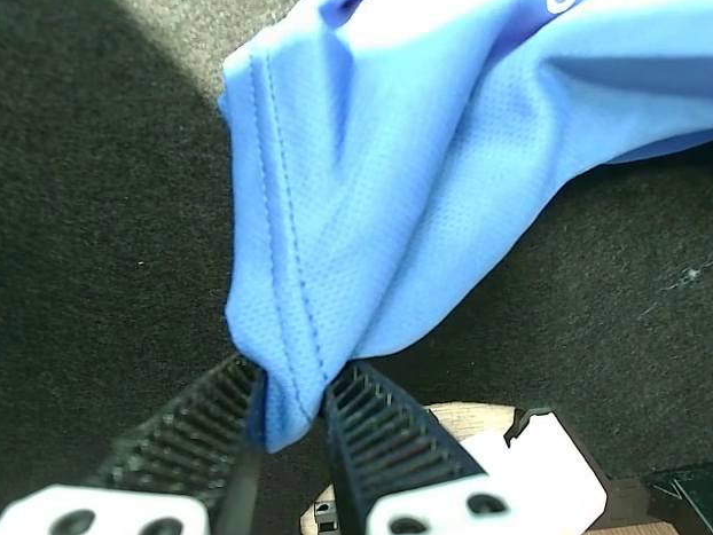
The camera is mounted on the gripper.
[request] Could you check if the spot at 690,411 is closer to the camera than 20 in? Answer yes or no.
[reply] yes
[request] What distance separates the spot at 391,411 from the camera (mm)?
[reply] 103 mm
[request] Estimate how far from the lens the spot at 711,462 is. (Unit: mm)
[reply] 286 mm
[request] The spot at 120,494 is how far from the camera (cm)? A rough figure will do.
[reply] 8 cm
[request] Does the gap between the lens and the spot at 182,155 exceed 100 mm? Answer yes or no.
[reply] yes
